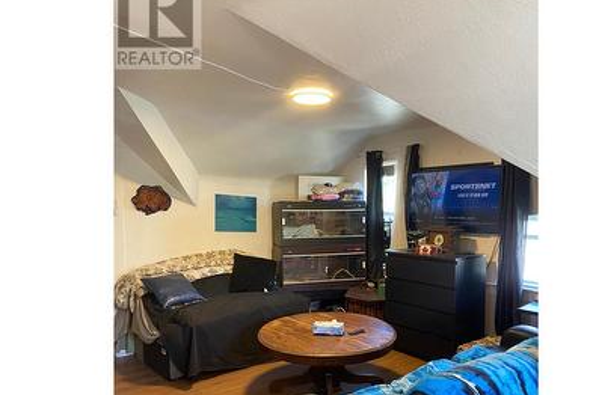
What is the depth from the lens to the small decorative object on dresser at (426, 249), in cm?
404.5
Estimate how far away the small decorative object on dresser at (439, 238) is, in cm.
411.1
